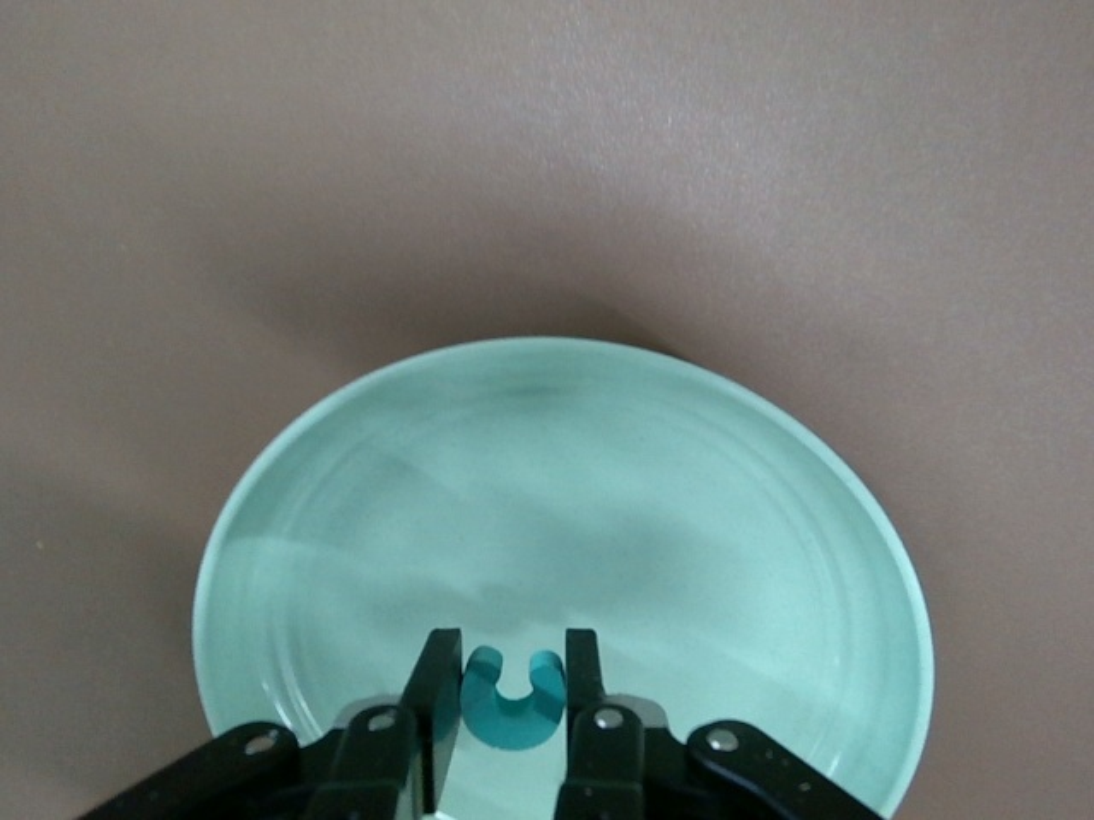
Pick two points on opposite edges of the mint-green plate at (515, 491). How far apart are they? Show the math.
Real span ≈ 17.5 cm
Edge pixels: (223, 514), (922, 600)
Span in the image = sqrt((922 - 223)^2 + (600 - 514)^2) = 704 px
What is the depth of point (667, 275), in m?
0.169
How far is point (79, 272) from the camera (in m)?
0.181
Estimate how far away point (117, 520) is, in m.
0.203
